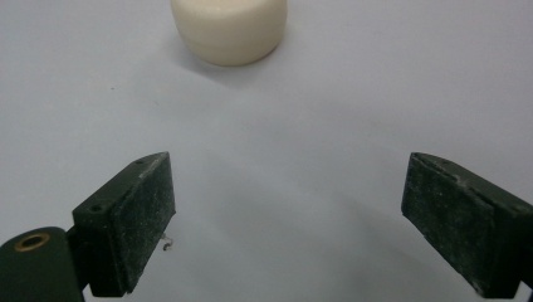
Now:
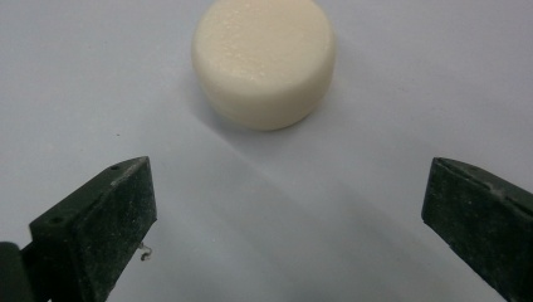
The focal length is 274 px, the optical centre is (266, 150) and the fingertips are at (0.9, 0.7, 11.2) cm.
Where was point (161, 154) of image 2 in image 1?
[153, 97]
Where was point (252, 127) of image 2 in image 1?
[227, 63]
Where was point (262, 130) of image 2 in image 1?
[236, 64]
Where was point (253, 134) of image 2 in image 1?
[229, 70]
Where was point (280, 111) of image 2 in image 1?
[249, 34]
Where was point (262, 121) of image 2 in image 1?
[235, 49]
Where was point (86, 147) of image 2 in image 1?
[85, 102]
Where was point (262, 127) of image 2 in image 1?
[236, 60]
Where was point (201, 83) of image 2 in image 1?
[179, 22]
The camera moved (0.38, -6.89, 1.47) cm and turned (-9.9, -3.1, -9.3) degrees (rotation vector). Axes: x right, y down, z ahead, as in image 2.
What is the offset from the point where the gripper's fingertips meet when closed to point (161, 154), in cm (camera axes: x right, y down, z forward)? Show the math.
Match in image 1: (153, 97)
Lens distortion: small
With the camera's turn undone = (153, 97) rotated by (9.9, 3.1, 9.3) degrees = (178, 30)
Shift in y = 30 − 154 = -124 px
Pixels from centre = 30 − 150 = -120 px
Depth = (focal length × move down − pixels from centre × move ahead) / shift = (274 × (-6.89) − (-120) × 1.47) / (-124) = (-1887.86 − (-176.4)) / (-124) = -1711.46 / (-124) = 13.8 cm
Right of the camera = (x − centre x) × depth / focal length = (161 − 266) × 13.8 / 274 = -5.3 cm
Down from the camera = (y − centre y) × depth / focal length = (154 − 150) × 13.8 / 274 = 0.2 cm
Offset = (right, down, depth) − fingertips = (-5.3, 0.2, 13.8) − (0.9, 0.7, 11.2) = (-6.2, -0.5, 2.6) cm
Between the fingers? no
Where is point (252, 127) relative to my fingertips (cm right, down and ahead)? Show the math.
Match in image 1: (227, 63)
Lens distortion: small
With the camera's turn undone = (227, 63) rotated by (9.9, 3.1, 9.3) degrees = (259, 4)
Shift in y = 4 − 127 = -123 px
Pixels from centre = 4 − 150 = -146 px
Depth = (focal length × move down − pixels from centre × move ahead) / shift = (274 × (-6.89) − (-146) × 1.47) / (-123) = (-1887.86 − (-214.62)) / (-123) = -1673.24 / (-123) = 13.6 cm
Right of the camera = (x − centre x) × depth / focal length = (252 − 266) × 13.6 / 274 = -0.7 cm
Down from the camera = (y − centre y) × depth / focal length = (127 − 150) × 13.6 / 274 = -1.1 cm
Offset = (right, down, depth) − fingertips = (-0.7, -1.1, 13.6) − (0.9, 0.7, 11.2) = (-1.6, -1.8, 2.4) cm
Between the fingers? no
